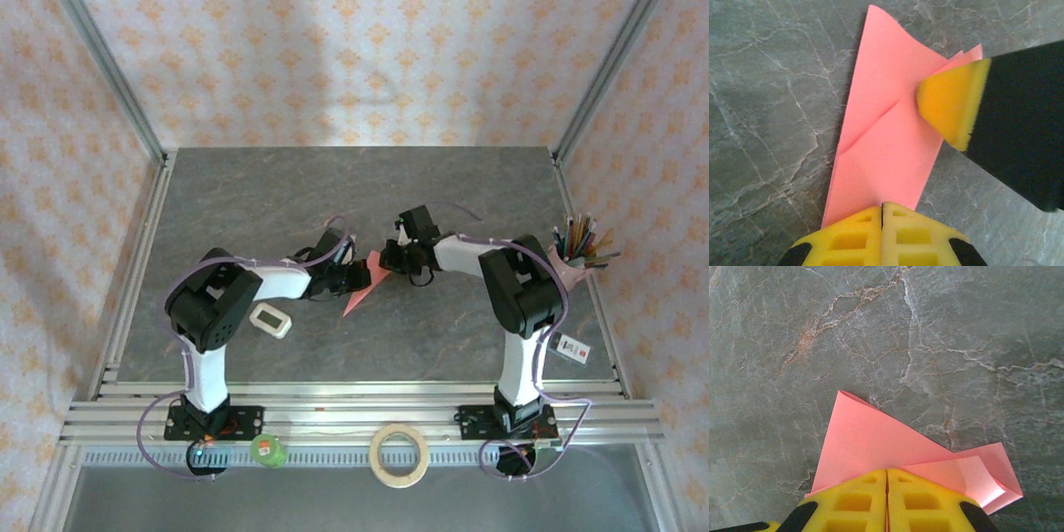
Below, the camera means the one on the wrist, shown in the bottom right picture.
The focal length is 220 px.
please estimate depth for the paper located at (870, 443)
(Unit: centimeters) 9.6 cm
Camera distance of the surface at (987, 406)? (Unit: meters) 0.070 m
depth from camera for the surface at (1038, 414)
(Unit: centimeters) 6.3 cm
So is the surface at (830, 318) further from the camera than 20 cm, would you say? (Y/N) N
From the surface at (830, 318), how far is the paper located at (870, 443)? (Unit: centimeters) 6.1 cm
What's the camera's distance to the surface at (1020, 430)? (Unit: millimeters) 66 mm
